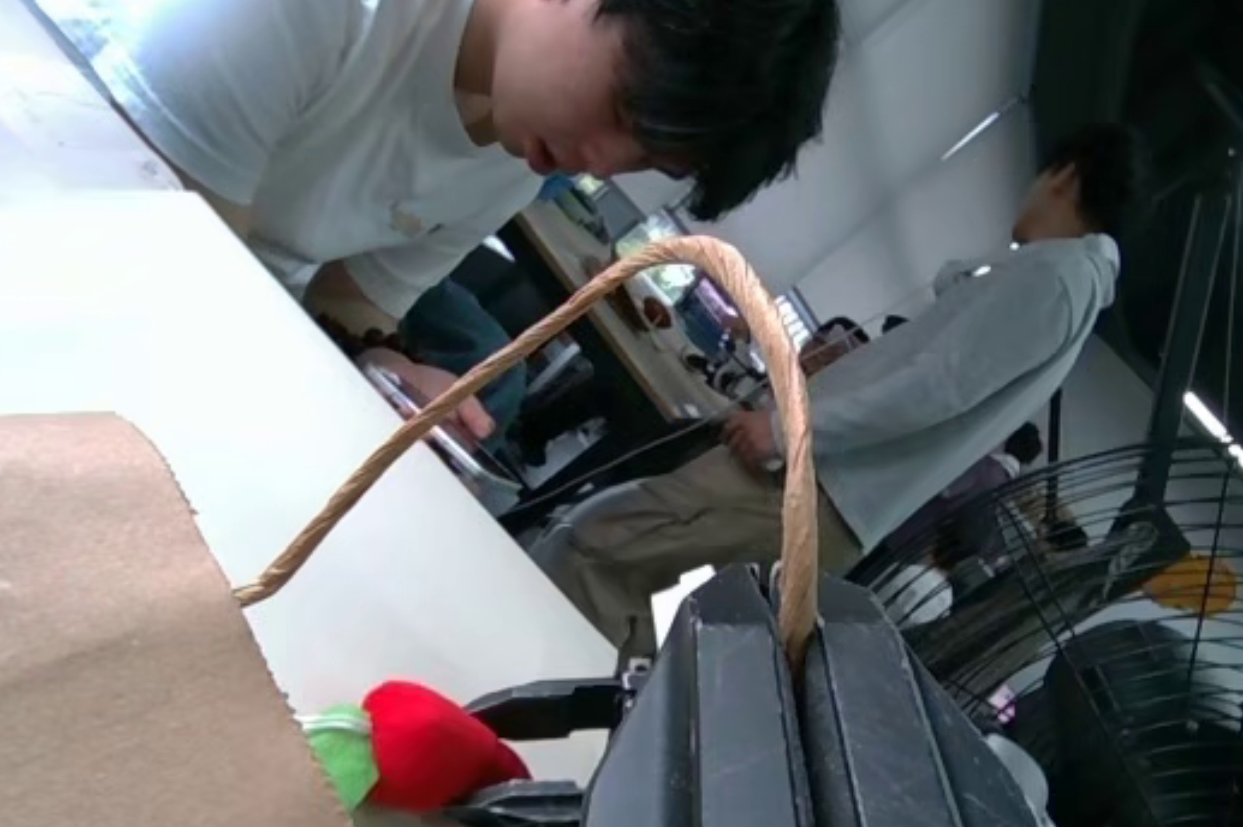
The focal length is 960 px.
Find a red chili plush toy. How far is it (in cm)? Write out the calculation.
Pixel: (397, 751)
Opposite edges: (393, 681), (437, 808)
Size in the image = √((437 − 393)² + (808 − 681)²) = 134 px
Real size ≈ 4.8 cm
Depth = focal length × real size ÷ size in the image = 960 × 4.8 ÷ 134 = 34.4 cm
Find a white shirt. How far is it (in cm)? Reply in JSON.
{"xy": [292, 87], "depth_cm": 69.4}
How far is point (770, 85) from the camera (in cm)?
67.8
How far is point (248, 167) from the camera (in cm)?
69.9
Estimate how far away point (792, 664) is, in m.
0.077
